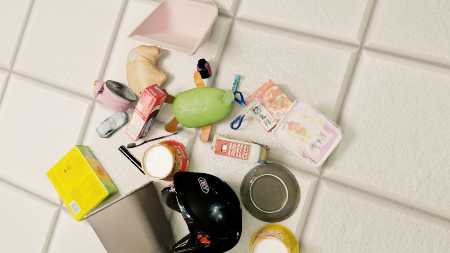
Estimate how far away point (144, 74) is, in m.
1.22
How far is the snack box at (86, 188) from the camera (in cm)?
129.2
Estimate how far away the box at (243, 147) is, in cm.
113.6
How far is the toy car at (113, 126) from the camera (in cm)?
130.2
